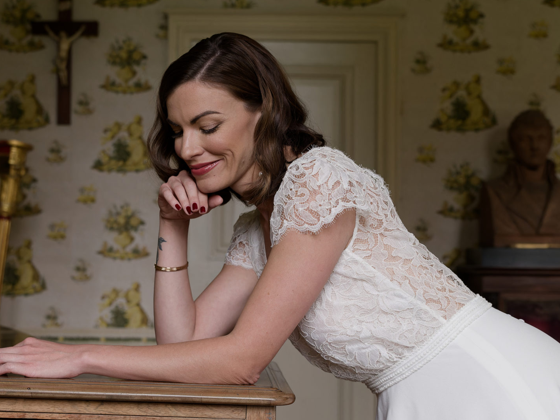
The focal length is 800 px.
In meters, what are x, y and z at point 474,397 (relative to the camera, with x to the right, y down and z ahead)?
(0.34, 0.33, 1.43)

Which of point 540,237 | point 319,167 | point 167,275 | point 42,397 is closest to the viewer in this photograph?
point 42,397

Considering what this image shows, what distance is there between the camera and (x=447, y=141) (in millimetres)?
4587

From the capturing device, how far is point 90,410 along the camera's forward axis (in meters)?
1.11

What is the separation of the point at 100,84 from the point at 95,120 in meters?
0.21

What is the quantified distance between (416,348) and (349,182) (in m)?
0.33

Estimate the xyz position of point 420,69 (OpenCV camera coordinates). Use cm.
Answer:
(80, -80, 461)

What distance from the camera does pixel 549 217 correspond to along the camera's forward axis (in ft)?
13.7

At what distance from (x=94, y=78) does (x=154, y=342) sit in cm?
154

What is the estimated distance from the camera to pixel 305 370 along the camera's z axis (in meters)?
4.54

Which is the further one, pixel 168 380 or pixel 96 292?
pixel 96 292

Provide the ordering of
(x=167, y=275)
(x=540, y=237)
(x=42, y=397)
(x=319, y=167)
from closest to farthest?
(x=42, y=397), (x=319, y=167), (x=167, y=275), (x=540, y=237)

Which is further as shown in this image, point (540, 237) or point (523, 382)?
point (540, 237)

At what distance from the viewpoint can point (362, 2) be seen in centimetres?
457

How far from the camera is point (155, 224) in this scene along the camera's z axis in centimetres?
449

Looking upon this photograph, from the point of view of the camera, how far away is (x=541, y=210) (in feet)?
13.7

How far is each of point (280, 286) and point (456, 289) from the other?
402mm

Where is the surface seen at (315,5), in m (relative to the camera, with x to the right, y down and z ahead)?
(0.20, -1.16, 4.57)

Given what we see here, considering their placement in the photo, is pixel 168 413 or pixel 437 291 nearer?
pixel 168 413

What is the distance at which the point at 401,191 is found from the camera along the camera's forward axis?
456 centimetres

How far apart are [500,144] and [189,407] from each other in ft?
12.4

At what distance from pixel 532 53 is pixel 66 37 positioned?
2.63m

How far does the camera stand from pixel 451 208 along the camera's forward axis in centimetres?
457
